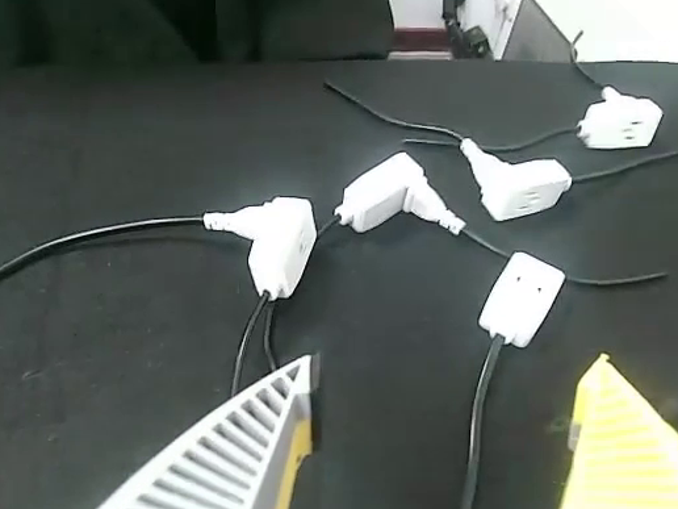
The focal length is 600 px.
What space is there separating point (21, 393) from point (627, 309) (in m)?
0.308

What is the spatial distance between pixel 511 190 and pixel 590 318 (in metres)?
0.086

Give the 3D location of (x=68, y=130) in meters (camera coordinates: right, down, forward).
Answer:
(-0.170, -0.078, 0.383)

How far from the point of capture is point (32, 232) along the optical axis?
0.328m

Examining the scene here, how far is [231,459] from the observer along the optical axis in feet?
0.306

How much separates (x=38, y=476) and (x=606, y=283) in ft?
0.981

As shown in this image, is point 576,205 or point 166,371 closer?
point 166,371

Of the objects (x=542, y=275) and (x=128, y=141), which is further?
(x=128, y=141)

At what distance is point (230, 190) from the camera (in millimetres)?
361

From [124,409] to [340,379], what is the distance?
0.323ft

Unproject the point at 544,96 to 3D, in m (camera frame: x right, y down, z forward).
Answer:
(0.157, -0.120, 0.456)

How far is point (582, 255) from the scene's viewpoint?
0.353 m

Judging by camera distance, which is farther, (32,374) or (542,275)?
(542,275)

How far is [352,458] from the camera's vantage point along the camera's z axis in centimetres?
26.1

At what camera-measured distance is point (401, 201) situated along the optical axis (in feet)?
1.152

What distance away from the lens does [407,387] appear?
0.286 meters

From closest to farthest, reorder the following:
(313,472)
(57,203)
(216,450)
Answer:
(216,450), (313,472), (57,203)

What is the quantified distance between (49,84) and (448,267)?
11.62 inches

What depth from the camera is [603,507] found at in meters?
0.083

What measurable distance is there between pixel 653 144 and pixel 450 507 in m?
0.314

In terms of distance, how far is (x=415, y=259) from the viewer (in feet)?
1.110

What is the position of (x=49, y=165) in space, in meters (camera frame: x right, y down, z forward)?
(-0.172, -0.053, 0.362)

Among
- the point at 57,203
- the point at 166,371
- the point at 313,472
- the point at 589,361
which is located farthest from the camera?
the point at 57,203
